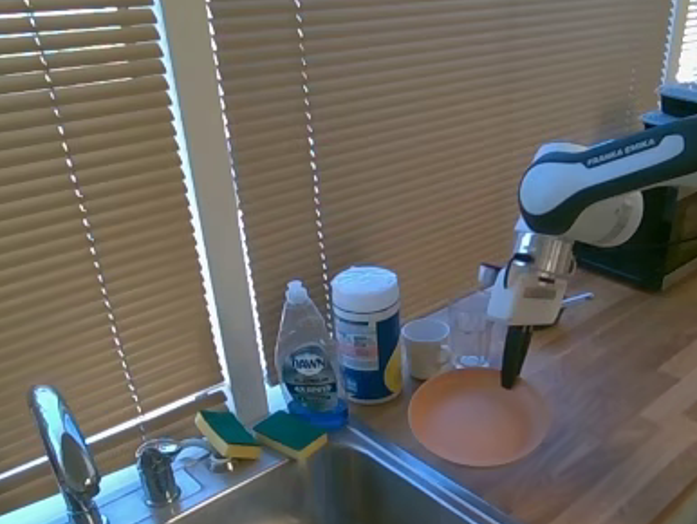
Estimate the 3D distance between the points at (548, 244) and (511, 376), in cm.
19.8
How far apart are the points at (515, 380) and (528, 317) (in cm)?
10.2
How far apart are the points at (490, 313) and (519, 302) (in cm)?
4.3
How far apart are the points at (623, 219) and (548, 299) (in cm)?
18.7
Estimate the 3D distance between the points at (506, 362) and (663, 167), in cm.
37.5
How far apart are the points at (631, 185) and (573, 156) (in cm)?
8.6
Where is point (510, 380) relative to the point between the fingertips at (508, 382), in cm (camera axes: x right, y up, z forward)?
0.1, 0.3, -1.1
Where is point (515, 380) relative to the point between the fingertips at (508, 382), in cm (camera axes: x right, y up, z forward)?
1.0, 0.3, -0.8
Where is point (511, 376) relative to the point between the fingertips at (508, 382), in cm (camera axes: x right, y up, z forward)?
0.4, 0.8, -1.4
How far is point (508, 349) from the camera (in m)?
1.048
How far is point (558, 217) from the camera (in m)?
0.861
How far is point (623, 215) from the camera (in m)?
0.914
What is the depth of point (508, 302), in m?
0.954
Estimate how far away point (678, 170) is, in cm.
77.0
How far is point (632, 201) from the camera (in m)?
0.920
